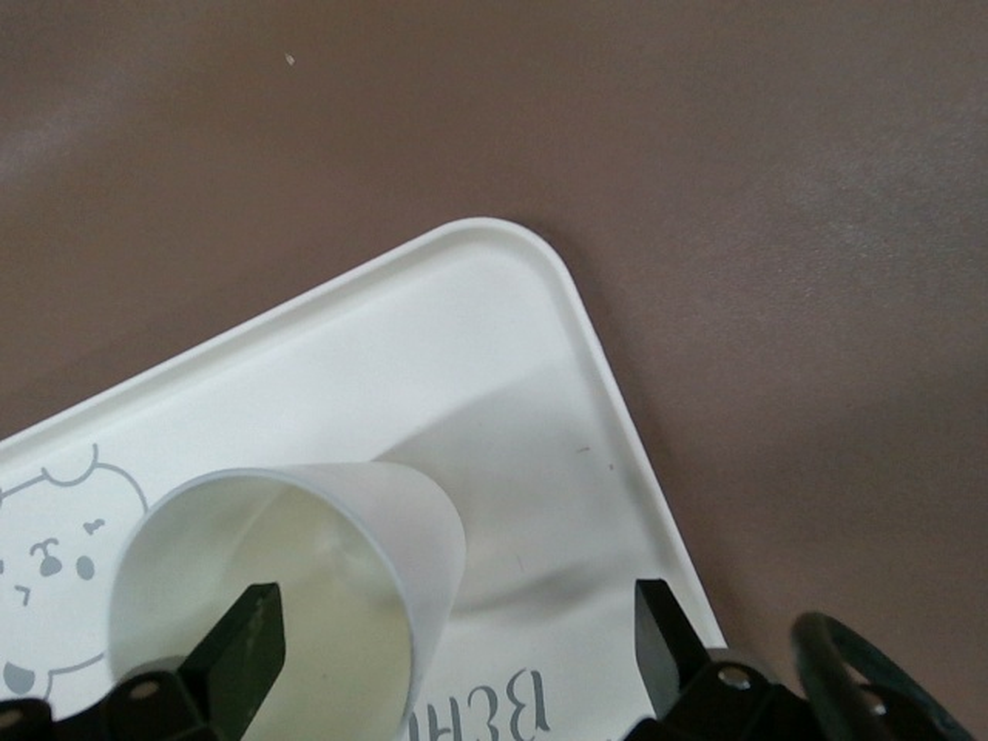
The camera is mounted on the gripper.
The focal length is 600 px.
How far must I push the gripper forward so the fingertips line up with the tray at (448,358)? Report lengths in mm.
Roughly 50 mm.
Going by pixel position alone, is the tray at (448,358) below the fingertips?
No.
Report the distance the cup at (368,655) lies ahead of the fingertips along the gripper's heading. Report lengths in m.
0.018 m.
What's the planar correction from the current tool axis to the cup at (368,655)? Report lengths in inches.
Go 1.2 in to the left and 1.2 in down.
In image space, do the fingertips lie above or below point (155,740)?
In the image, the fingertips are above point (155,740).
